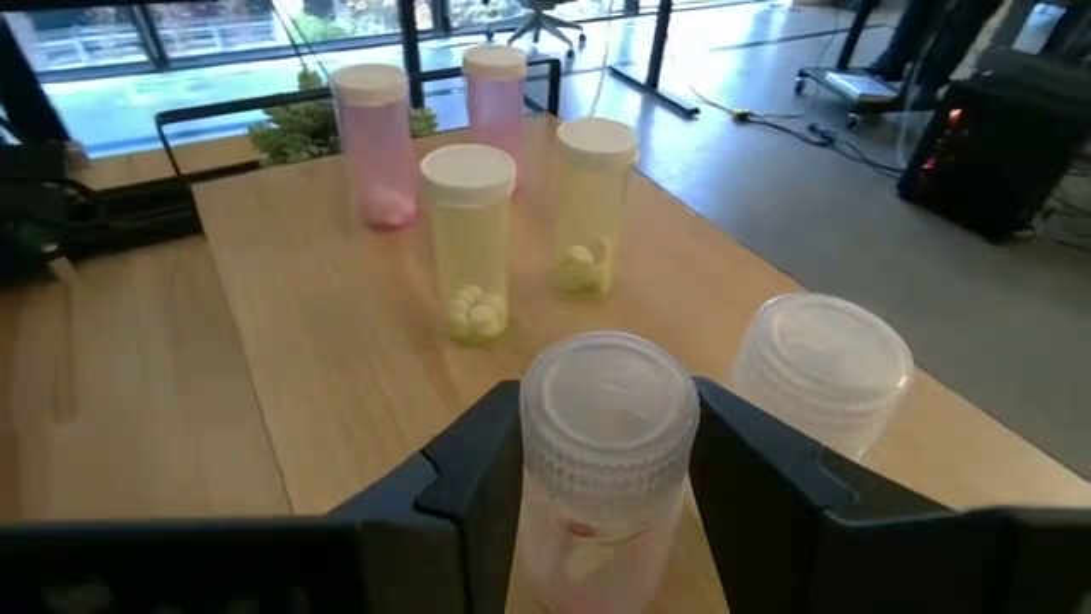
Q: To approach the pink bottle seen at (x=369, y=84) from the side away from the cap seen at (x=607, y=393), do I come in from the right or left, in the camera view?
A: left
Q: If the arm slides the cap seen at (x=607, y=393) to the left in the image, does that move it toward or away from the pink bottle seen at (x=369, y=84)?
A: toward
Q: If an ultrasonic sensor beside the lens pinged both, which echo would return first: the pink bottle seen at (x=369, y=84) or the cap seen at (x=607, y=393)?
A: the cap
